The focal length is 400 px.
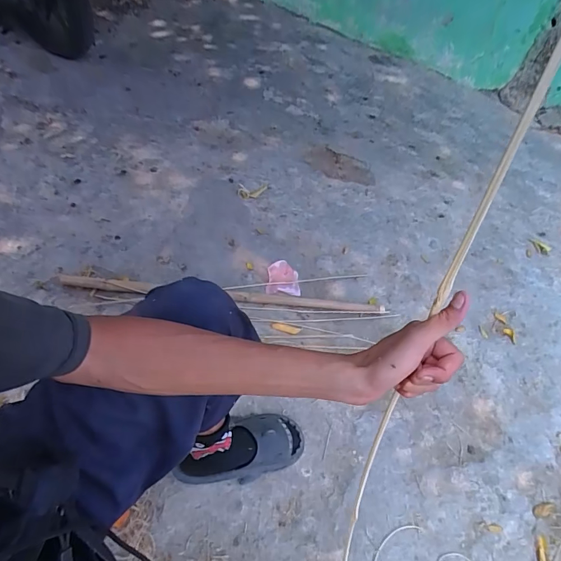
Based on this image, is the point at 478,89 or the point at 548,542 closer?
the point at 548,542

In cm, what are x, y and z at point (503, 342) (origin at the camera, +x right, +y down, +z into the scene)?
(67.3, 18.9, 118.5)

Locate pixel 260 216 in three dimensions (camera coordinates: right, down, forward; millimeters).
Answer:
(-69, -216, 1434)

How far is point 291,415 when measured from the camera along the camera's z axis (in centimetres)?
97.8

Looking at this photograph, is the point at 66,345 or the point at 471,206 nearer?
the point at 66,345

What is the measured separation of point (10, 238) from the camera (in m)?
1.313

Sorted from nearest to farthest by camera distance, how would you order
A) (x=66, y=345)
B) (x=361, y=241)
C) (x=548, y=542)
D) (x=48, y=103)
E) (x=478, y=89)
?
(x=66, y=345)
(x=548, y=542)
(x=361, y=241)
(x=48, y=103)
(x=478, y=89)

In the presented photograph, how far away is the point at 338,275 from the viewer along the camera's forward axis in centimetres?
127.7

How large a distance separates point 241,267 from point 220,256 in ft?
0.264

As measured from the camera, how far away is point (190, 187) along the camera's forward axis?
1503 mm

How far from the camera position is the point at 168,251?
4.256 feet

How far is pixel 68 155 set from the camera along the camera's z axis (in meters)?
1.623

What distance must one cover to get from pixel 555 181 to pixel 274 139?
4.031 ft

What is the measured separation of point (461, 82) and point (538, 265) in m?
1.277

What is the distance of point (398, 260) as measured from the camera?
4.421ft

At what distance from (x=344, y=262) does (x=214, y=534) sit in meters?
0.857

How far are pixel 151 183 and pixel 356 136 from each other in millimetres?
901

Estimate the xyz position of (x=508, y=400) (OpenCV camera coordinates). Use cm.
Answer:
(62.4, 32.9, 106.3)

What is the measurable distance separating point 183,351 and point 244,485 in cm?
59.4

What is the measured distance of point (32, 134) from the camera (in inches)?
69.29

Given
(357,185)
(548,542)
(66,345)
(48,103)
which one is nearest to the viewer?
(66,345)

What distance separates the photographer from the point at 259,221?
142.6 centimetres

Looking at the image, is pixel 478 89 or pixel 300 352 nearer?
pixel 300 352
